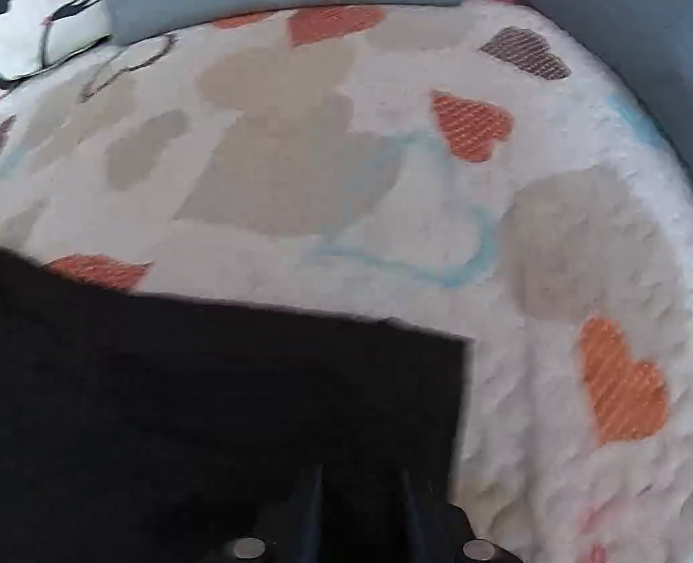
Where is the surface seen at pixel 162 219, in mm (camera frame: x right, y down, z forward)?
(-98, -37, 206)

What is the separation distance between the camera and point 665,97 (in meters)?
0.20

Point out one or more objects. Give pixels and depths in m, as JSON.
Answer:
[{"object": "pants", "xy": [164, 385], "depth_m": 0.152}]

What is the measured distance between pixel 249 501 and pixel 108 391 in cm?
8.1

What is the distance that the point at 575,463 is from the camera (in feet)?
0.41

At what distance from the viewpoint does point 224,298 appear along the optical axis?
0.18 meters

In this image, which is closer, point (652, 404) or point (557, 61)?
point (652, 404)

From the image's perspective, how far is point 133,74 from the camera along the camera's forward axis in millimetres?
315

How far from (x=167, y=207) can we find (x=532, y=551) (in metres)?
0.23

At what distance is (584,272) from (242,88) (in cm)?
24.4

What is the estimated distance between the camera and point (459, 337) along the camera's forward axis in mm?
160

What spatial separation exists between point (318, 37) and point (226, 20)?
0.12 meters

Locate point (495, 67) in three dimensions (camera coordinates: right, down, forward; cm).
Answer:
(10.5, -16.2, 26.0)

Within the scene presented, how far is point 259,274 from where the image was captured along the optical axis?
181mm

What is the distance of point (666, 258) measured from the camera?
0.570ft

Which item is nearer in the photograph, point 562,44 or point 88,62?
point 562,44

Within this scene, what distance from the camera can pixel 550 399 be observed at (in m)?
0.14

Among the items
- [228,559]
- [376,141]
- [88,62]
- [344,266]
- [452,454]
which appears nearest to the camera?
[228,559]
